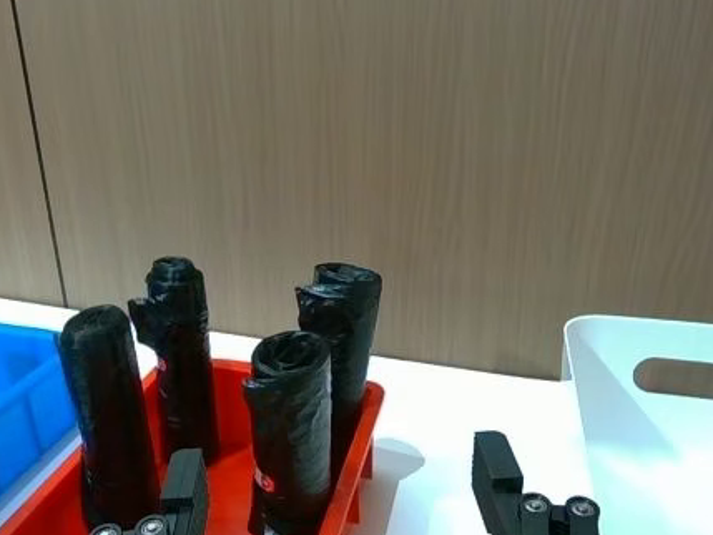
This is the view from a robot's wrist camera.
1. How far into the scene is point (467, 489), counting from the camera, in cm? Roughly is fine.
48 cm or so.
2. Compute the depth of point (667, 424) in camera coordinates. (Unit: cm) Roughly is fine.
50 cm.
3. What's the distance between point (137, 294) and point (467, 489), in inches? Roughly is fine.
17 in
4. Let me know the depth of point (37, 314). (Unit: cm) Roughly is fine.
About 74 cm from the camera.
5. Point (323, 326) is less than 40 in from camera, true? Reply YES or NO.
YES
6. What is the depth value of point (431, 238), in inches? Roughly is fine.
Approximately 24 in.
